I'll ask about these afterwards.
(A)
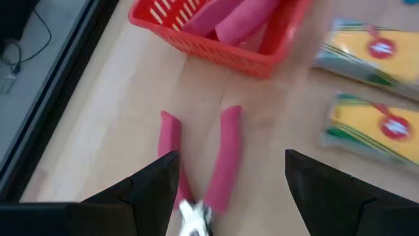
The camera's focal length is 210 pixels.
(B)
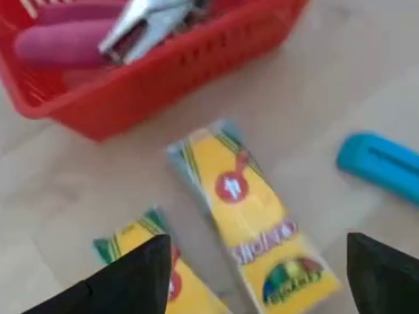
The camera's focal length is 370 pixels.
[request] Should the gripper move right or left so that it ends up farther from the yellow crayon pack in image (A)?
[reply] Left.
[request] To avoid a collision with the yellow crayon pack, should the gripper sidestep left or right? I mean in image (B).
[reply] Left.
